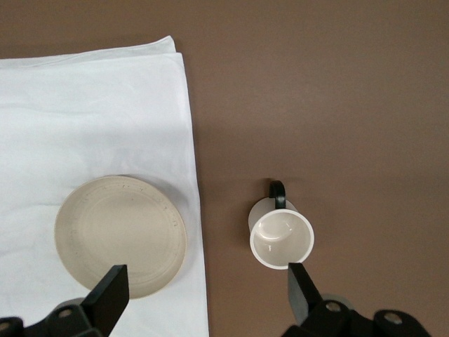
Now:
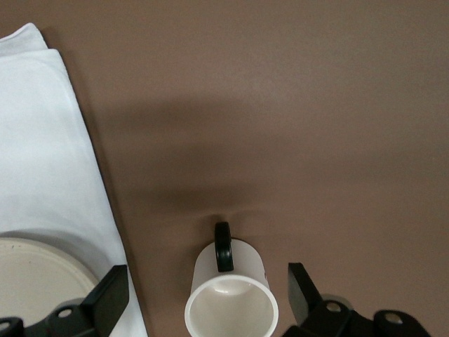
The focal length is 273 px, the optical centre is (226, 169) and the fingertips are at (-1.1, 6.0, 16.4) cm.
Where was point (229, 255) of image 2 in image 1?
[283, 199]
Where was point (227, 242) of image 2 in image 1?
[282, 191]
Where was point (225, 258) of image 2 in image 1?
[280, 201]
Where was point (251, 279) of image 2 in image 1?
[297, 213]
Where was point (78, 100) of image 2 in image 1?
[187, 86]
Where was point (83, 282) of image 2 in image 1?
[167, 219]
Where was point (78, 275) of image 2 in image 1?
[165, 212]
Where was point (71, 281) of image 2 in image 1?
[159, 217]
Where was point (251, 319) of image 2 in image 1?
[289, 251]
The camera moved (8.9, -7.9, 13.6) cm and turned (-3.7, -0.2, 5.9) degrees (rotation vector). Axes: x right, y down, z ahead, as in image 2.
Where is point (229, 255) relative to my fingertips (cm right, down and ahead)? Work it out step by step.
In image 1: (283, 199)
Lens distortion: small
Corrected for the turn = (283, 199) rotated by (3.7, 0.2, -5.9) degrees = (286, 175)
Parallax in y = 175 - 255 = -80 px
Pixels from centre = 175 - 169 = 6 px
Depth = (focal length · move down - pixels from centre · move ahead) / parallax = (273 · (-7.9) - 6 · 13.6) / (-80) = (-2156.7 - 81.6) / (-80) = -2238.3 / (-80) = 28.0 cm
Right of the camera = (x - centre x) · depth / focal length = (229 - 226) · 28.0 / 273 = 0.3 cm
Down from the camera = (y - centre y) · depth / focal length = (255 - 169) · 28.0 / 273 = 8.8 cm
From the fingertips = (right, down, depth) - fingertips = (0.3, 8.8, 28.0) - (-1.1, 6.0, 16.4) = (1.4, 2.8, 11.6) cm
Between the fingers? no
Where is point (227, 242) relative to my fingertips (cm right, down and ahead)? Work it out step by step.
In image 1: (282, 191)
Lens distortion: small
Corrected for the turn = (282, 191) rotated by (3.7, 0.2, -5.9) degrees = (284, 167)
Parallax in y = 167 - 242 = -75 px
Pixels from centre = 167 - 169 = -2 px
Depth = (focal length · move down - pixels from centre · move ahead) / parallax = (273 · (-7.9) - (-2) · 13.6) / (-75) = (-2156.7 - (-27.2)) / (-75) = -2129.5 / (-75) = 28.4 cm
Right of the camera = (x - centre x) · depth / focal length = (227 - 226) · 28.4 / 273 = 0.1 cm
Down from the camera = (y - centre y) · depth / focal length = (242 - 169) · 28.4 / 273 = 7.6 cm
From the fingertips = (right, down, depth) - fingertips = (0.1, 7.6, 28.4) - (-1.1, 6.0, 16.4) = (1.2, 1.6, 12.0) cm
Between the fingers? no
